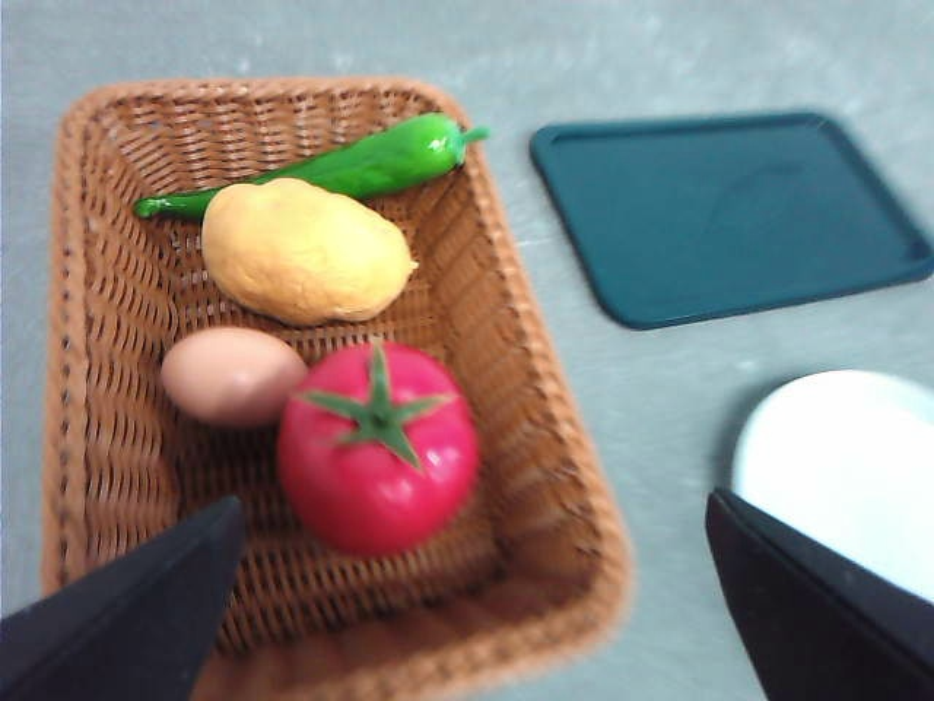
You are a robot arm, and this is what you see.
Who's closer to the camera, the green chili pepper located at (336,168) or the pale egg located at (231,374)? the pale egg
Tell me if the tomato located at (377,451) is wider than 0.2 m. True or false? false
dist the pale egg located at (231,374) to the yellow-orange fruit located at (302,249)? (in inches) 2.4 in
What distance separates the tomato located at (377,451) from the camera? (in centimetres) 23.5 cm
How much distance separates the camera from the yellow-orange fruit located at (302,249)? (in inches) 11.3 in
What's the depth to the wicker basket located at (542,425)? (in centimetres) 28.1 cm
